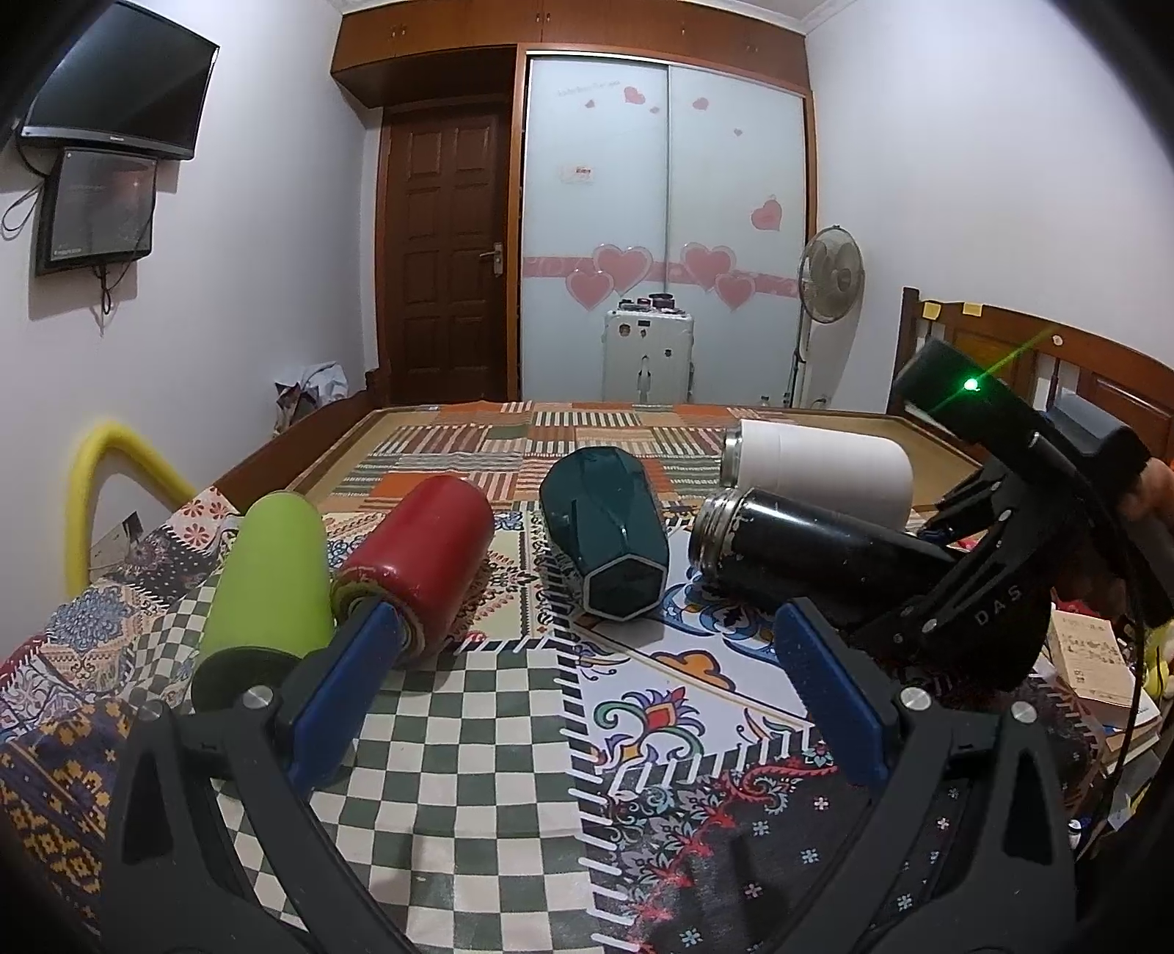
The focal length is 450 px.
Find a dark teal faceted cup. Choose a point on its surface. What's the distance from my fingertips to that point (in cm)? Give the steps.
Where the fingertips would meet: pixel (585, 593), depth ≈ 13.1 cm
Dark teal faceted cup: pixel (608, 536), depth ≈ 21.5 cm
Forward = object depth − fingertip depth = 21.5 − 13.1 = 8.4 cm
Right of the fingertips ≈ 1.1 cm
Down from the fingertips ≈ -0.5 cm
Distance = √(forward² + right² + down²) = √(8.4² + 1.1² + (-0.5)²) = 8.5 cm
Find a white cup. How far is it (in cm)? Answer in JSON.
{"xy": [821, 470], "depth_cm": 25.9}
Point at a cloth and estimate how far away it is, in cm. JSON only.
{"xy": [478, 771], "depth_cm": 14.0}
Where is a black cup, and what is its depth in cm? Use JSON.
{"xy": [806, 551], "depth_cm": 20.5}
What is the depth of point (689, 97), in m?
1.60
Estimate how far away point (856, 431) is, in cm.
125.4
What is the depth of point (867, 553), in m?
0.19
